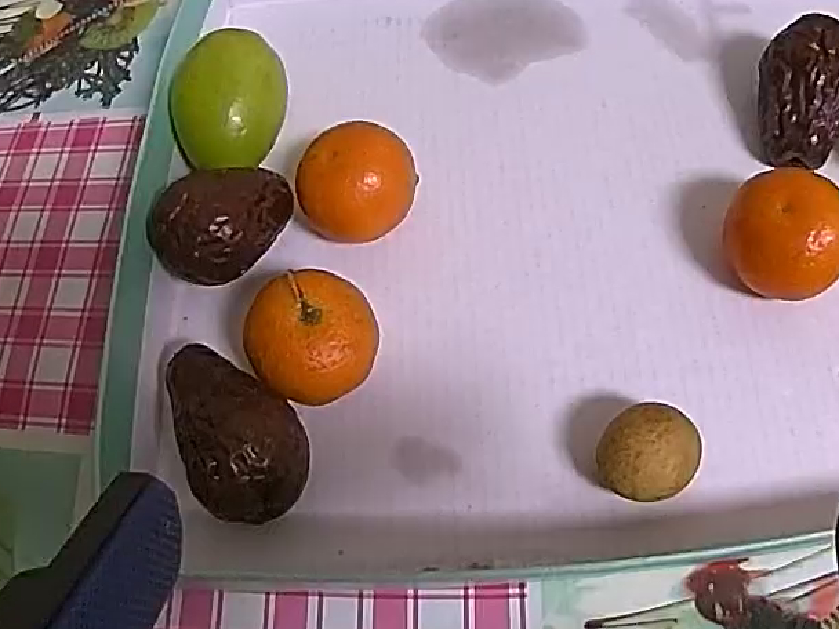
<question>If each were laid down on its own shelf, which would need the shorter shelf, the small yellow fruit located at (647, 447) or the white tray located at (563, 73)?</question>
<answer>the small yellow fruit</answer>
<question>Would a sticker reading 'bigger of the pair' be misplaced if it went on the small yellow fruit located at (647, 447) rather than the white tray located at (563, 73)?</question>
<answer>yes</answer>
